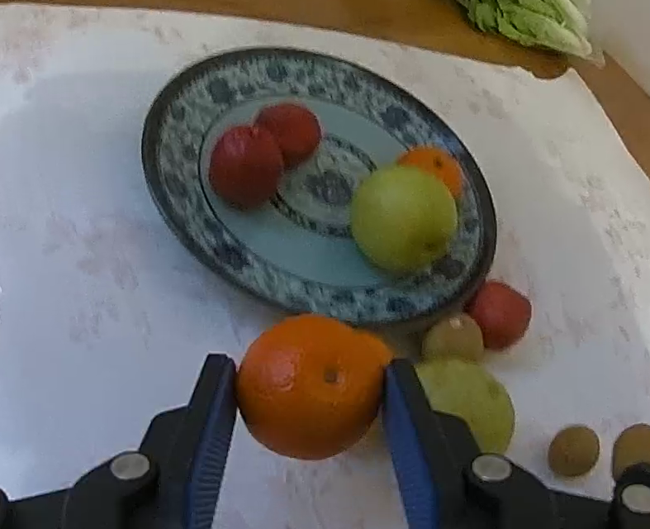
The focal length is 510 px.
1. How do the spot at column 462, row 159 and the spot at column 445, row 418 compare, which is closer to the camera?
The spot at column 445, row 418.
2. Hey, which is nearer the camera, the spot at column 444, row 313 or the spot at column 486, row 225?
The spot at column 444, row 313.
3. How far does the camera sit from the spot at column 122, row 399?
15.9 centimetres.
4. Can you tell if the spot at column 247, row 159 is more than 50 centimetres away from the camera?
No.
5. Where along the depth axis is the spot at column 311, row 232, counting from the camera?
22.3 centimetres.
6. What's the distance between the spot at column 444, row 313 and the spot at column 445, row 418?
11.1 centimetres.
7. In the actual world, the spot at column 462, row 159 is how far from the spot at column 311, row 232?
10.6 centimetres.
